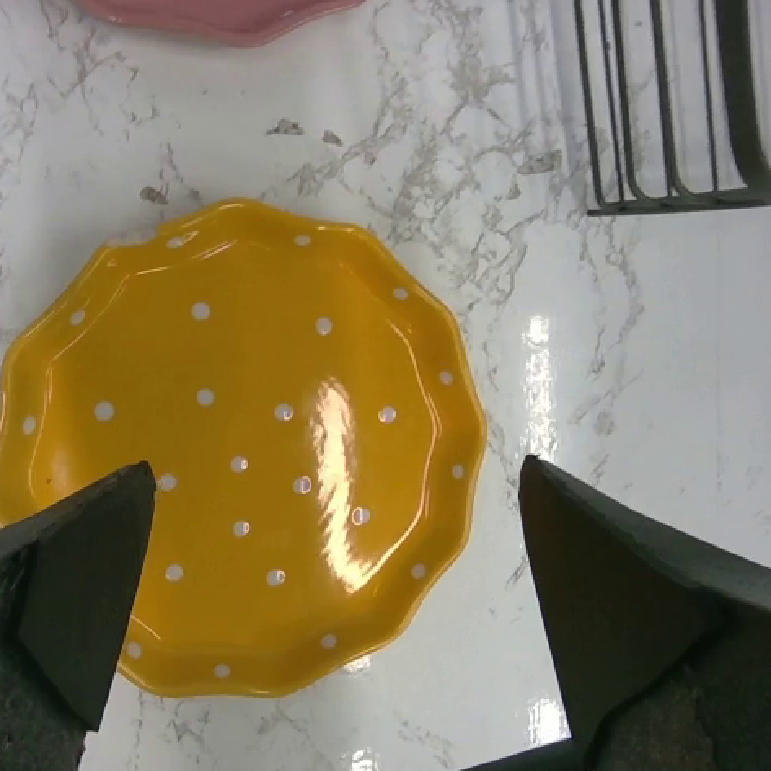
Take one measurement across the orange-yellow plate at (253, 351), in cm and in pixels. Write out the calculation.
Real size ≈ 19.3 cm
Edge pixels: (90, 262), (401, 628)
Apparent size = √((401 − 90)² + (628 − 262)²) = 480 px
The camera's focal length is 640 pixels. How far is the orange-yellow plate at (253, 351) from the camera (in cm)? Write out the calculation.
Distance = focal length × real size ÷ apparent size = 640 × 19.3 ÷ 480 = 25.7 cm
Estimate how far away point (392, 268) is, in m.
0.26
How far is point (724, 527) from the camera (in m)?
0.36
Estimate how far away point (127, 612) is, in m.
0.13
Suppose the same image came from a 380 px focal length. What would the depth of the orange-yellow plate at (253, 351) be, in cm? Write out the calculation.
Distance = focal length × real size ÷ apparent size = 380 × 19.3 ÷ 480 = 15.3 cm
